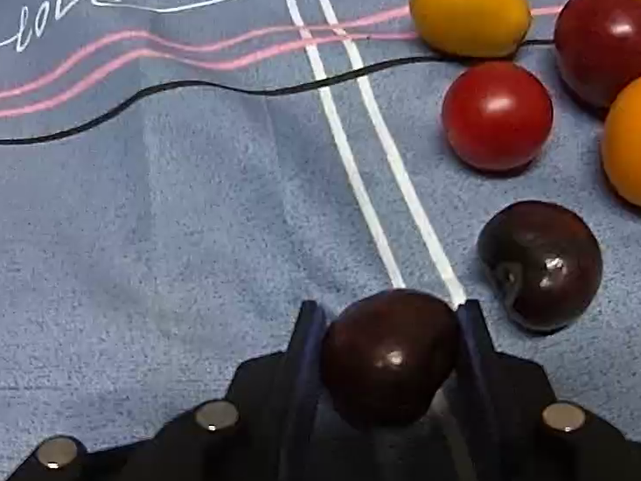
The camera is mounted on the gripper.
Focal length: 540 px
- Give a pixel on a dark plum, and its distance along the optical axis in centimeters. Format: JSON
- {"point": [388, 356], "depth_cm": 10}
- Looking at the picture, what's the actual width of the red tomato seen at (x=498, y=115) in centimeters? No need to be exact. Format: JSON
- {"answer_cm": 3}
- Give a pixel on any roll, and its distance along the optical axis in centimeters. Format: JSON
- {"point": null, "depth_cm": null}
